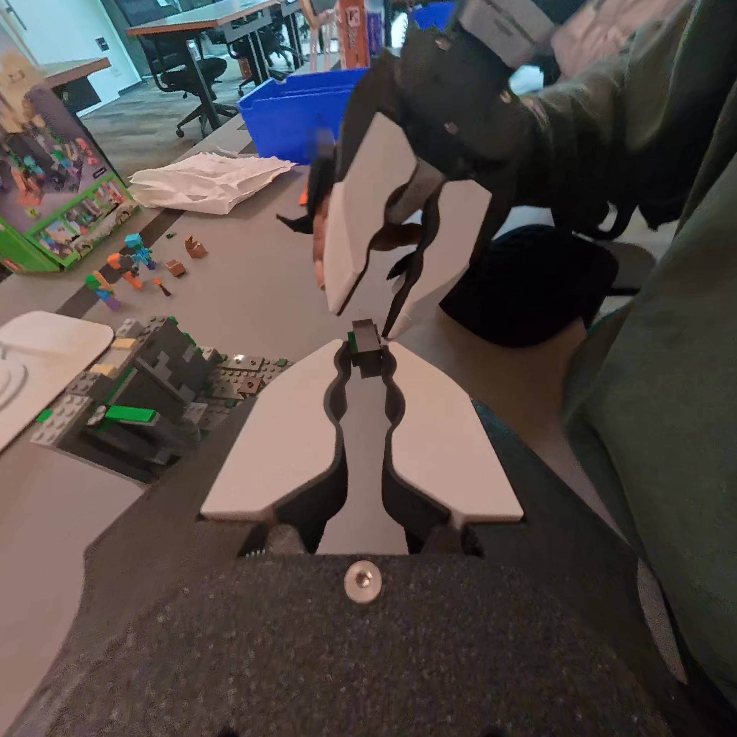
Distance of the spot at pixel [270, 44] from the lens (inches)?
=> I'd say 135.0 in.
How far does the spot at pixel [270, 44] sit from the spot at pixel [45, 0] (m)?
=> approx 2.713 m
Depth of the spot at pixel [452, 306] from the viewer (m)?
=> I'd say 0.312 m.
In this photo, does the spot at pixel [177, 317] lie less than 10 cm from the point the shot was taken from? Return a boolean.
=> false
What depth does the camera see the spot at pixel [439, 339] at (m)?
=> Depth: 0.301 m.
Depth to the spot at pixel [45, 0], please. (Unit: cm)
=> 356.2 cm from the camera.
